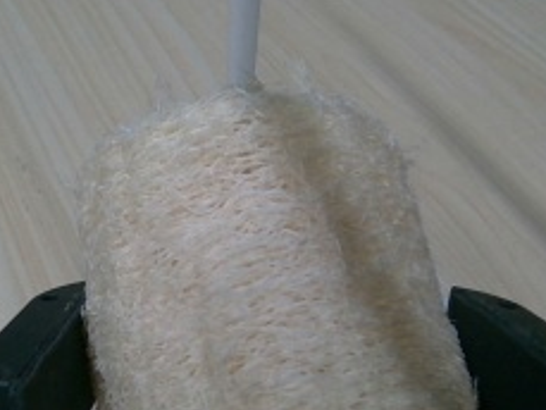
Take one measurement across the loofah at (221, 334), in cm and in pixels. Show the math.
Actual size ≈ 5.5 cm
Edge pixels: (88, 344), (448, 319)
Size in pixels = √((448 − 88)² + (344 − 319)²) = 361 px
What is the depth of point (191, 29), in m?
0.242
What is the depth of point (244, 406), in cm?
6.6
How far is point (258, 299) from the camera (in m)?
0.070
